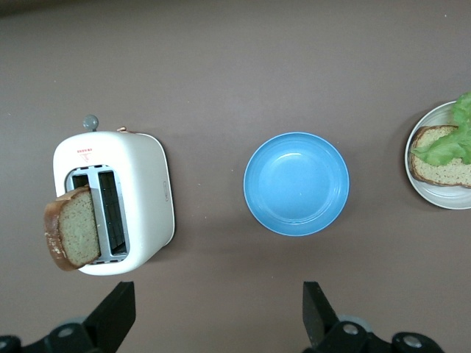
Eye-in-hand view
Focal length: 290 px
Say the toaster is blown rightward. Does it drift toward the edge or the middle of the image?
The middle
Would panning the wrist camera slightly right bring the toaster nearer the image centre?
No
